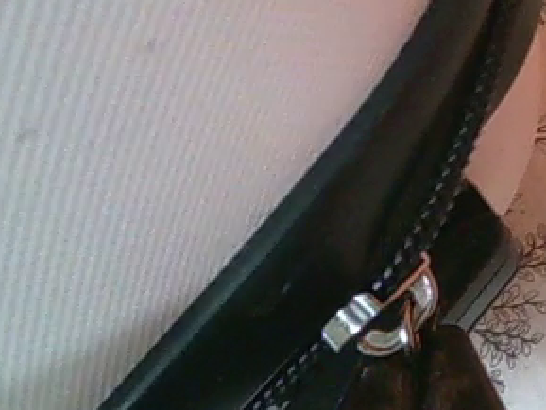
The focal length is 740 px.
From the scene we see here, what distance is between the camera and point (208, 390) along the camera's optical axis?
0.093 metres

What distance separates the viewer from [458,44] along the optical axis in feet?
0.284

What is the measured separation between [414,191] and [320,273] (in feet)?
0.051

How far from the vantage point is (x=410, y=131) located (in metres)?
0.088

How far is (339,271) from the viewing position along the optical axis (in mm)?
93

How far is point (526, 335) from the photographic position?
0.590 ft

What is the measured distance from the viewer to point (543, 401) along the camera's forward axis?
0.174 metres

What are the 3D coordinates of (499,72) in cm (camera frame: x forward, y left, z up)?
(9.2, -2.9, 1.7)

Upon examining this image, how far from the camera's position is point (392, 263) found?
94mm

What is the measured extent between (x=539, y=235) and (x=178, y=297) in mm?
127

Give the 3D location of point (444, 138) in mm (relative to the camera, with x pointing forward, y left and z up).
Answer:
(91, -22, 8)

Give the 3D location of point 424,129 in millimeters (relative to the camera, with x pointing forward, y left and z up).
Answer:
(89, -19, 9)

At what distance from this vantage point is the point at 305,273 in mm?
91

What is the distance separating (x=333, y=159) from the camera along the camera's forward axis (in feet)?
0.280
